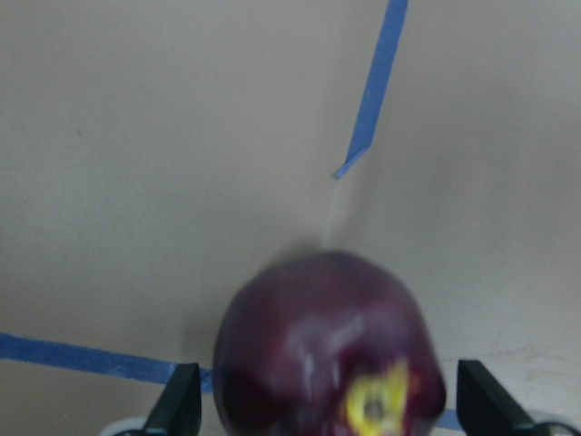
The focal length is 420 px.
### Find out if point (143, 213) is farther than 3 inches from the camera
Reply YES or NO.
YES.

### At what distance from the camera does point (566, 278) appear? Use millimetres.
239 millimetres.

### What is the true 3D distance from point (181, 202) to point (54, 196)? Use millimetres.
54 millimetres.

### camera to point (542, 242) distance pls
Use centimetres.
23.5 centimetres.

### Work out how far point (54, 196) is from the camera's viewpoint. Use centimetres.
18.3 centimetres.

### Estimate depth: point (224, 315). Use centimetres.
19.9 centimetres.

